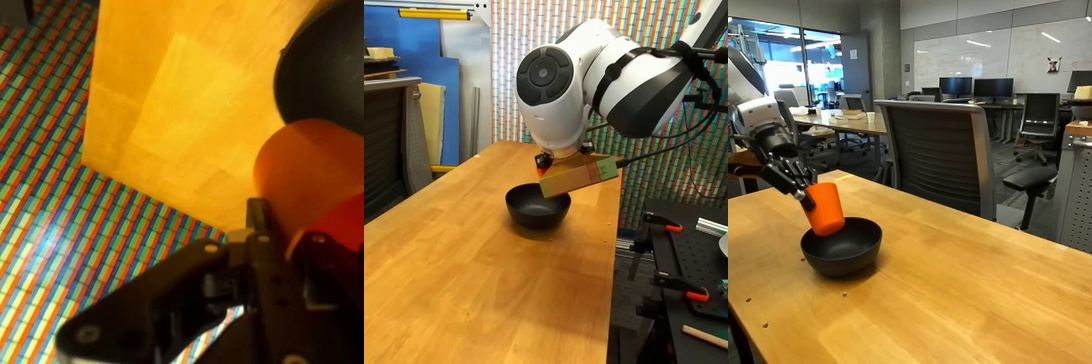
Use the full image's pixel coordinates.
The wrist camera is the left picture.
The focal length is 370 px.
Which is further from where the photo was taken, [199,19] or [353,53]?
[199,19]

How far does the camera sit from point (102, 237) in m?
1.135

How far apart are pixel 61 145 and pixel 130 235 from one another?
0.351 meters

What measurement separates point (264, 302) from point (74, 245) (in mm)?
1086

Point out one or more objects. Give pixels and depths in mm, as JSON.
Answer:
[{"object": "bowl", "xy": [334, 90], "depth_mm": 277}, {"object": "cup", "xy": [334, 161], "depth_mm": 142}]

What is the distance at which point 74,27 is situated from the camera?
4.194ft

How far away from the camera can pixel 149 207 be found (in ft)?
3.925

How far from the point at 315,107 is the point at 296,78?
0.038 meters

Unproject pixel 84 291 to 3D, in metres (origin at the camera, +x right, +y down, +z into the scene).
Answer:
(-0.279, 0.315, 1.087)

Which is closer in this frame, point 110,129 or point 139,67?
point 139,67

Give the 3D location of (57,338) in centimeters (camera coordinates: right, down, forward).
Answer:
(-2.7, 3.4, 8.2)

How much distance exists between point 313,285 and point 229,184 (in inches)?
18.63

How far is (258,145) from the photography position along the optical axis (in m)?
0.446

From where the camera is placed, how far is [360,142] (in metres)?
0.154

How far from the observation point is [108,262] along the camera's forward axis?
1.124 m

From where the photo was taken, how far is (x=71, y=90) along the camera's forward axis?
4.009 feet

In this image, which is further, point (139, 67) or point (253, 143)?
point (253, 143)

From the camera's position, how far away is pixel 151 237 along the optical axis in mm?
1178
